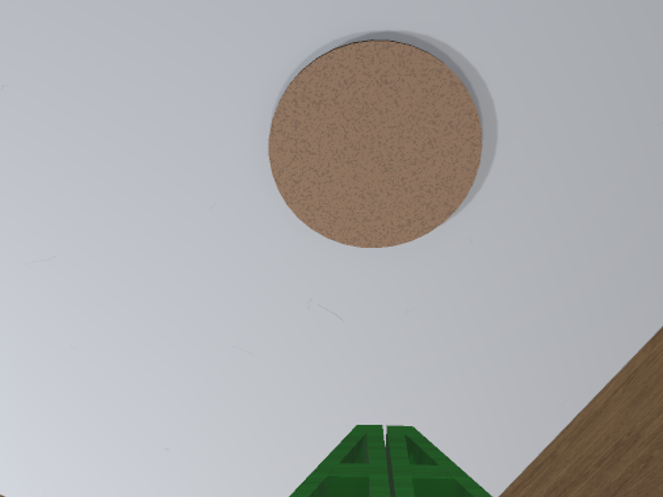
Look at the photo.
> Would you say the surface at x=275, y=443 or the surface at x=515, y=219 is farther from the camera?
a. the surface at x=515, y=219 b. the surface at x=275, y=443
b
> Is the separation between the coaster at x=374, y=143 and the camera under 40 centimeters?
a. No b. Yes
b
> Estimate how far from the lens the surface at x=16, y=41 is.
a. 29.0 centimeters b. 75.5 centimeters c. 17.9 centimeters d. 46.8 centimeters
a
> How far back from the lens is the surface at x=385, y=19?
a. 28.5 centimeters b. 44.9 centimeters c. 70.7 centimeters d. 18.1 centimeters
a
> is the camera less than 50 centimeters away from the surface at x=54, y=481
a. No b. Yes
b
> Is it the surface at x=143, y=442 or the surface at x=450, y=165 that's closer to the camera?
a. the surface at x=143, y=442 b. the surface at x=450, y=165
b
